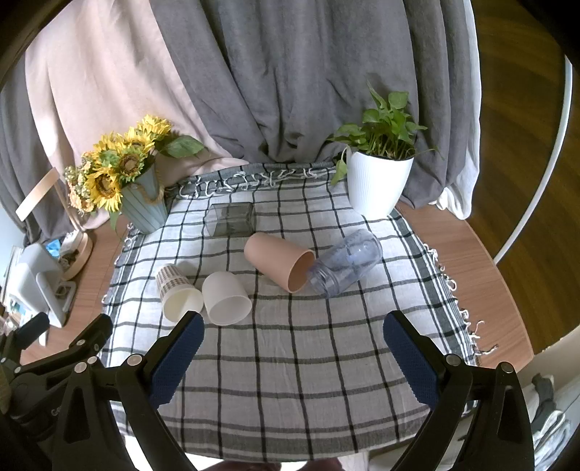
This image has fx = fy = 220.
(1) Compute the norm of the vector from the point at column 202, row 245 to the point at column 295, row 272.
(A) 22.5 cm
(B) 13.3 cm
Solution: A
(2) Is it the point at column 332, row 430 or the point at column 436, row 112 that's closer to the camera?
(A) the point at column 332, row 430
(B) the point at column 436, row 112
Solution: A
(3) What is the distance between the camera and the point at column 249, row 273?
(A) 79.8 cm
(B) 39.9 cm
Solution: B
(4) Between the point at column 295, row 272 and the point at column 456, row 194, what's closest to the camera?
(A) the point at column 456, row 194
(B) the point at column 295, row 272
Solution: B
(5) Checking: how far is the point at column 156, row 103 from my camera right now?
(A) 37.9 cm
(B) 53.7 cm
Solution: A
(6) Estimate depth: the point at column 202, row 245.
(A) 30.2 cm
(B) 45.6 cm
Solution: B
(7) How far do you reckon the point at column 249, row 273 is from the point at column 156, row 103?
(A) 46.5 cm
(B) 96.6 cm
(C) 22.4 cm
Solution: A
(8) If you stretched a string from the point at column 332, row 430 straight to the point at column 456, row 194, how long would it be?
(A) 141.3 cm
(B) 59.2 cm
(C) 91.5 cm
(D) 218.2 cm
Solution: B
